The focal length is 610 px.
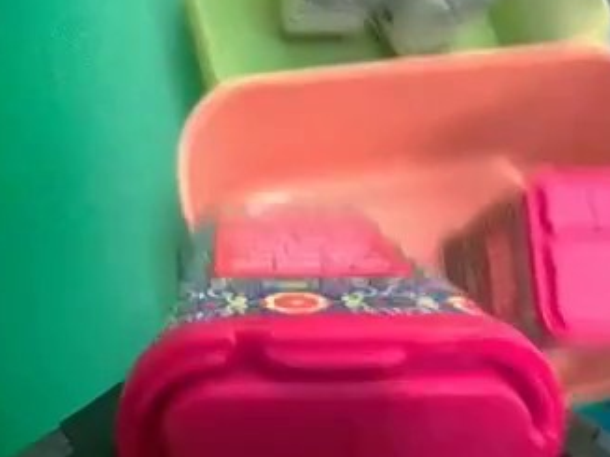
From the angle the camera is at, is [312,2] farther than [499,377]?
Yes

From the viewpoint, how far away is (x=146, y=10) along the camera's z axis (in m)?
0.335

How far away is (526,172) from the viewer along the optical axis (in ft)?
1.083

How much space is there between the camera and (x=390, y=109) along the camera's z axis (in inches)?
10.41

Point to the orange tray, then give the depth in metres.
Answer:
(396, 112), 0.268 metres

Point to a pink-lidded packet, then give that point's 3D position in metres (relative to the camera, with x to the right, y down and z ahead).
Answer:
(338, 424), at (0.003, 0.020, 0.061)

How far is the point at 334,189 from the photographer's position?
0.309 m

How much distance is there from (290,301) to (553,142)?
0.273 m

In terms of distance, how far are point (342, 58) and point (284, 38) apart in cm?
3.3

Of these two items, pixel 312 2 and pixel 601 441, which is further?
pixel 312 2

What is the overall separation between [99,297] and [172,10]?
0.545 ft

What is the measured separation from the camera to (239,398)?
0.059 meters

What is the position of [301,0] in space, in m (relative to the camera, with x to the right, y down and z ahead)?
(-0.003, -0.113, 0.312)

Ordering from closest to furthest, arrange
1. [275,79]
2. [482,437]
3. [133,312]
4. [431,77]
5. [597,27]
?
[482,437], [275,79], [431,77], [133,312], [597,27]

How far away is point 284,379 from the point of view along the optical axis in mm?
61

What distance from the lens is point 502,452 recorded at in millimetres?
63

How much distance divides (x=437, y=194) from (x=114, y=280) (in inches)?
6.65

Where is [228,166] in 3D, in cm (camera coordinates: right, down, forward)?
(-3.3, -2.6, 25.7)

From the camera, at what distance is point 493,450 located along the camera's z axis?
6.3 centimetres
